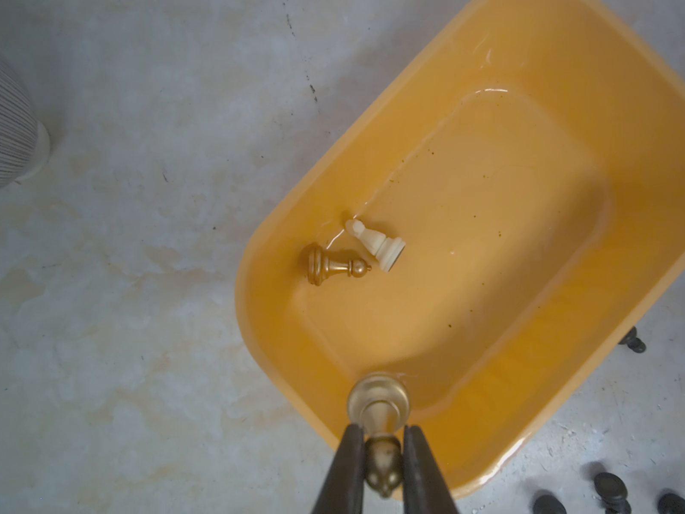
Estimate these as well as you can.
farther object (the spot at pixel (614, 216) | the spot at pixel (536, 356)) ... the spot at pixel (614, 216)
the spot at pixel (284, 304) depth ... 19.5 cm
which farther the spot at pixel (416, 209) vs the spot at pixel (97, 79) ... the spot at pixel (97, 79)
